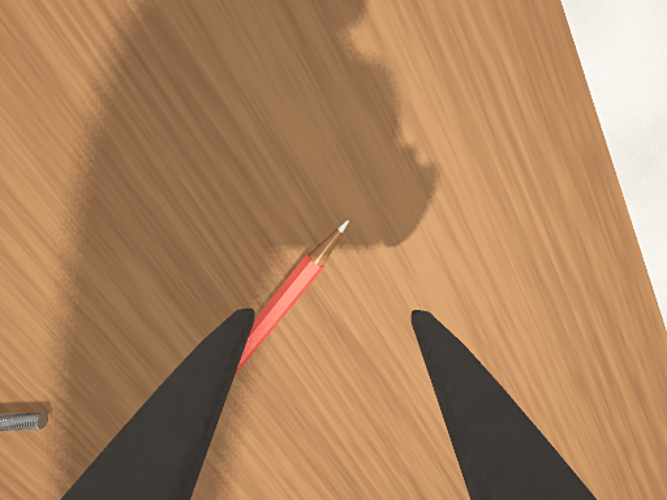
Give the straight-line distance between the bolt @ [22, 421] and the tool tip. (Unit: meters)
0.167 meters.
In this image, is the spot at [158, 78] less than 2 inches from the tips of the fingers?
No.
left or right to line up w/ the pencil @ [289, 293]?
Left.
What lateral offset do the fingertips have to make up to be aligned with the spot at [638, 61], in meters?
0.111 meters right.
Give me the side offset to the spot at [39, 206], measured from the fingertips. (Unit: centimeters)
12.0 centimeters left.
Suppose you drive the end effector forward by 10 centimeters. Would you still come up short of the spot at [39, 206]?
No.
